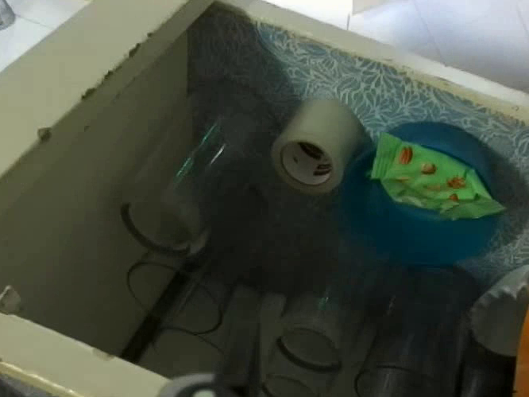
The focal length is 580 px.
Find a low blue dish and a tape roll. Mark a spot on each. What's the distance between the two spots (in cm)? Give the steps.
Low blue dish: at (404, 231), depth ≈ 46.4 cm
Tape roll: at (322, 138), depth ≈ 42.7 cm
Offset in the image plane ≈ 9.3 cm
Depth offset = 46.4 − 42.7 = 3.7 cm
Straight-line distance = √(offset in the image plane² + depth offset²) = √(9.3² + 3.7²) = 10.0 cm
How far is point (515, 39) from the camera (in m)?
0.726
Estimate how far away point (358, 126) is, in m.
0.455
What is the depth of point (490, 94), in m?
0.409
